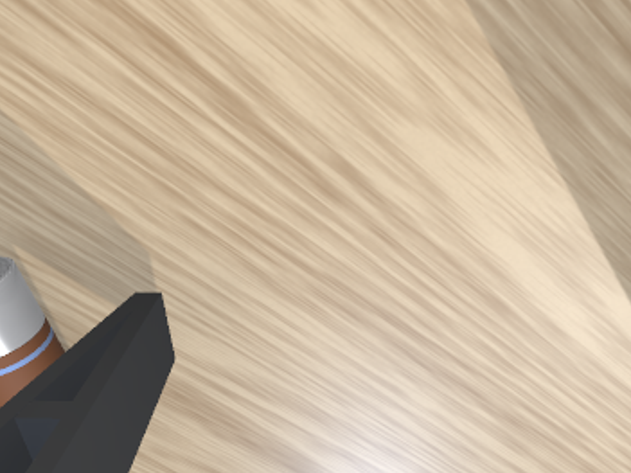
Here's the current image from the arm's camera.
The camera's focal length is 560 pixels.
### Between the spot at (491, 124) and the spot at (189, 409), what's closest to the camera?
The spot at (491, 124) is in front.

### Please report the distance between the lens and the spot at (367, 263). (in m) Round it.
Roughly 0.10 metres.

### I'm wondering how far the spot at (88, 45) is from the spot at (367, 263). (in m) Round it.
That's roughly 0.05 metres.

